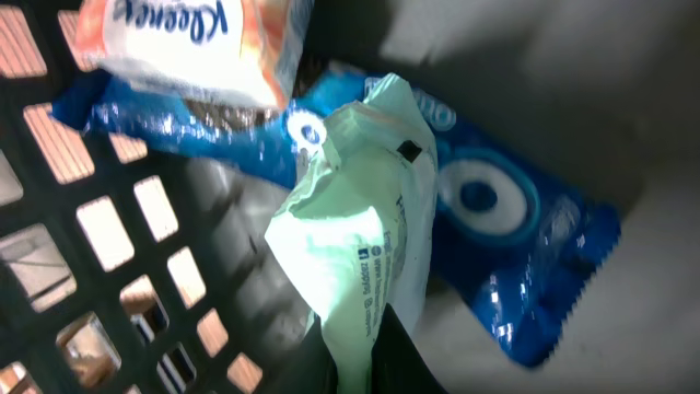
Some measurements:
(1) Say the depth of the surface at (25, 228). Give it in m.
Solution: 0.110m.
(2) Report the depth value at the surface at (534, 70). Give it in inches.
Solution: 4.7in.
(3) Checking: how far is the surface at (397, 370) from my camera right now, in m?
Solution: 0.061m.
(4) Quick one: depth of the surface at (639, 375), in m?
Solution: 0.148m.
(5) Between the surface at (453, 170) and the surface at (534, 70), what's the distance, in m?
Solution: 0.045m.
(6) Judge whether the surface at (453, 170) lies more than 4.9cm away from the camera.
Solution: Yes.
